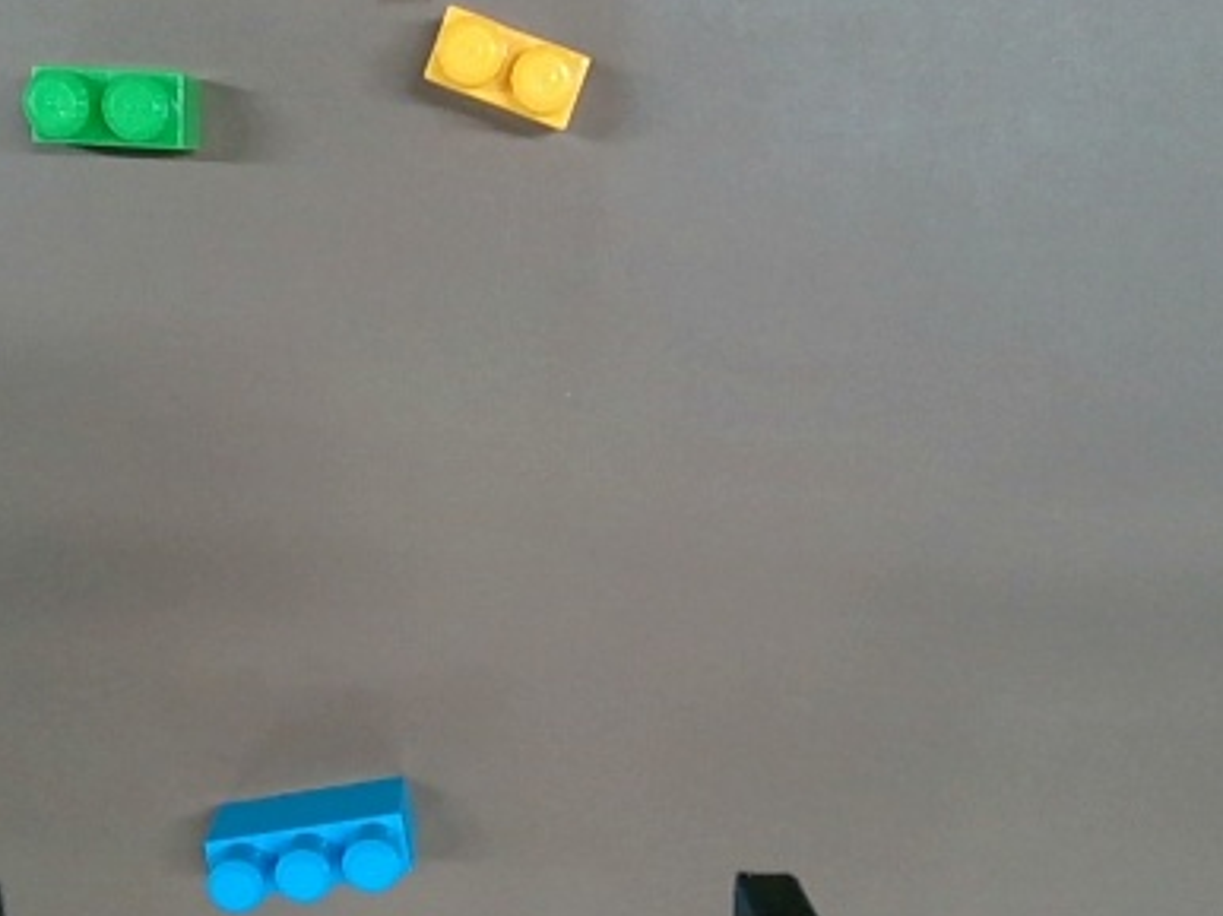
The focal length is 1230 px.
I'd like to know the width of the yellow block near (508, 68). I need it in centimeters.
Answer: 3.1 centimetres
I need to know which is nearer the camera, the blue three-stud brick near (312, 847) or the green two-stud brick near (115, 115).
Answer: The green two-stud brick
Please, the length of the yellow block near (508, 68)? I need it in centimeters.
Answer: 6.1 centimetres
Report the point-to-point distance between the blue three-stud brick near (312, 847) and the green two-stud brick near (115, 115). I need it in centimeters.
Answer: 33.4 centimetres
